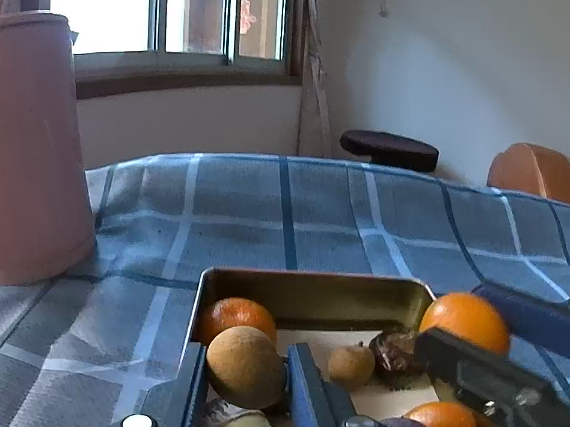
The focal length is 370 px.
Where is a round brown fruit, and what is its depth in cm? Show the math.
Position in the image: (248, 374)
Edge pixels: (208, 374), (282, 362)
Apparent size = √((282 − 208)² + (374 − 362)²) = 75 px
Actual size ≈ 2.3 cm
Depth = focal length × actual size / apparent size = 370 × 2.3 / 75 = 11.3 cm
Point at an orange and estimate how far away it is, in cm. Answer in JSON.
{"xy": [468, 317], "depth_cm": 11.5}
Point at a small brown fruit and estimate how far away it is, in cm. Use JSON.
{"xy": [352, 363], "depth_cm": 19.5}
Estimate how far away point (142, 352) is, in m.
0.22
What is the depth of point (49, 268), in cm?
29.2
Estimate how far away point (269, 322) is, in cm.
21.0
